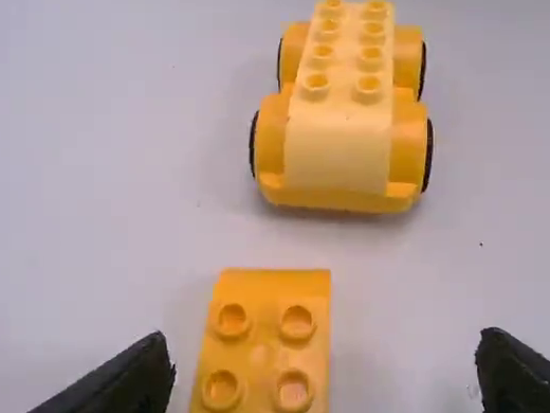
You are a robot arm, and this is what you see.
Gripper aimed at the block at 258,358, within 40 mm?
yes
